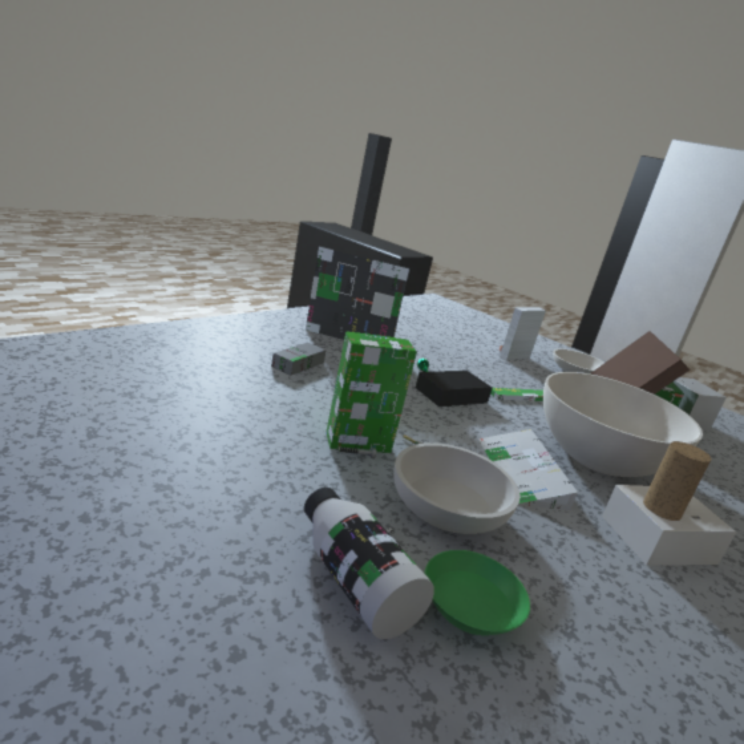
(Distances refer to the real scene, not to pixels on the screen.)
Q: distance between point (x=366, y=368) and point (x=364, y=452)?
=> 9.2 cm
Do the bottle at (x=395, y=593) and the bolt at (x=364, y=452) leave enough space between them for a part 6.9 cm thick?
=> Yes
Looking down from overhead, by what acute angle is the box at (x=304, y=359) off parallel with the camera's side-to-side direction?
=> 59°
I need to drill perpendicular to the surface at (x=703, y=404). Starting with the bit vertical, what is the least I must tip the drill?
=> 90°
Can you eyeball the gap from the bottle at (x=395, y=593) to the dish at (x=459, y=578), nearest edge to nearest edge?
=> 0.8 cm
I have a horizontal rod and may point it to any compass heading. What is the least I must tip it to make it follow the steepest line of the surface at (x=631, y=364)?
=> 56°
